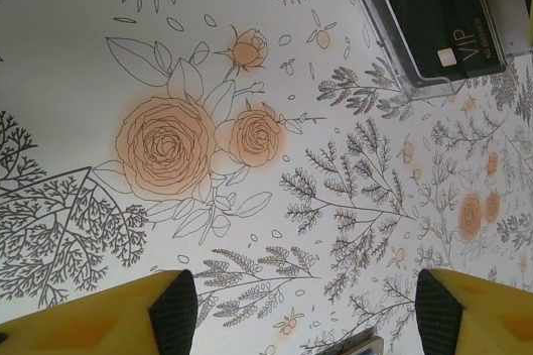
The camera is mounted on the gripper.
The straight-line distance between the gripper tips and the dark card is 15.8 cm.
